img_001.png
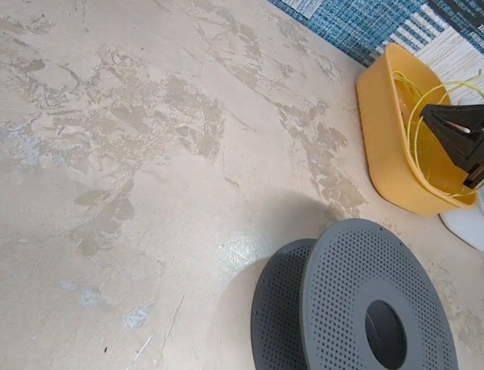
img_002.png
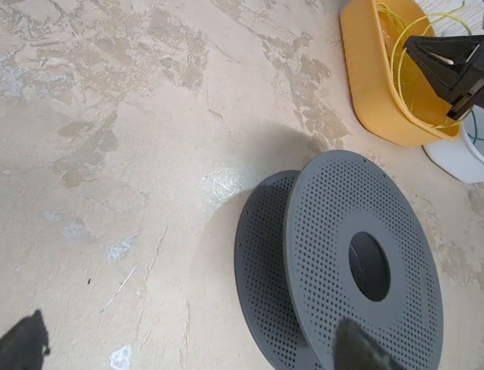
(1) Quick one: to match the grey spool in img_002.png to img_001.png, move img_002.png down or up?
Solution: down
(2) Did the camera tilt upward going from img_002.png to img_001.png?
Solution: yes
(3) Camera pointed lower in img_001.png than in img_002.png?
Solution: no
